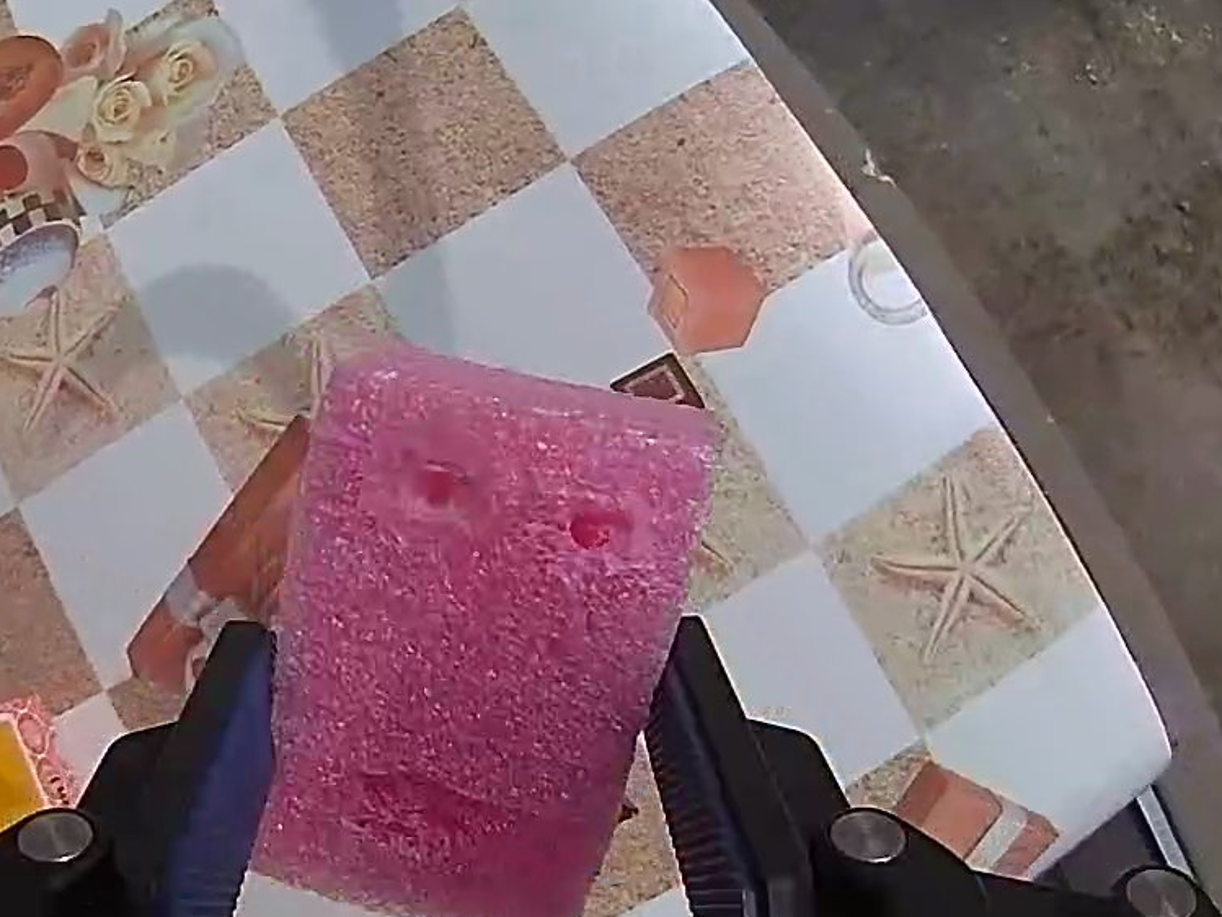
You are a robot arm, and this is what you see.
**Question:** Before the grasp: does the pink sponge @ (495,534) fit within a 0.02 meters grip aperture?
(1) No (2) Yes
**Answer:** 1

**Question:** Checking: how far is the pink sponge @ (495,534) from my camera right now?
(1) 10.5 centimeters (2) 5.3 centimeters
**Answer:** 1

